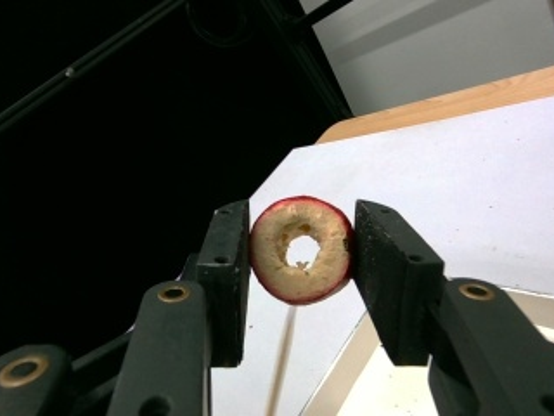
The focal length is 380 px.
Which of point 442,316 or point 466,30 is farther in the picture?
point 466,30

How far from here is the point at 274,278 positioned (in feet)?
0.278

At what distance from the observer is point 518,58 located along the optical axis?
1.177 metres

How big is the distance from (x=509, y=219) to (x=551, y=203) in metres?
0.025

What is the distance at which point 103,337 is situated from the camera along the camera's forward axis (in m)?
1.092

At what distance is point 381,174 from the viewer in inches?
15.68

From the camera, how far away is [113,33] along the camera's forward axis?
3.490 feet

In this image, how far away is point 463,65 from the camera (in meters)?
1.276

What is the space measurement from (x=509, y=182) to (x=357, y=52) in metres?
1.299

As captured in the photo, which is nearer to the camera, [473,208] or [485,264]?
[485,264]

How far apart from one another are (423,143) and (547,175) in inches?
5.71

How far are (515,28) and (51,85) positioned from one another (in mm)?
1344

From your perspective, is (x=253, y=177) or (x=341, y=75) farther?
(x=341, y=75)

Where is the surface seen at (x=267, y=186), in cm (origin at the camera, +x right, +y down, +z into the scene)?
(-1.4, -3.3, 57.5)

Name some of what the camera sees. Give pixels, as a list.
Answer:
- cored fruit ring (300, 252)

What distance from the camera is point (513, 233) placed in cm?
24.3

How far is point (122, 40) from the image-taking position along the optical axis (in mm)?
1064

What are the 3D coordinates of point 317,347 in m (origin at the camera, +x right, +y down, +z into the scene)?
(0.029, 0.100, 0.271)
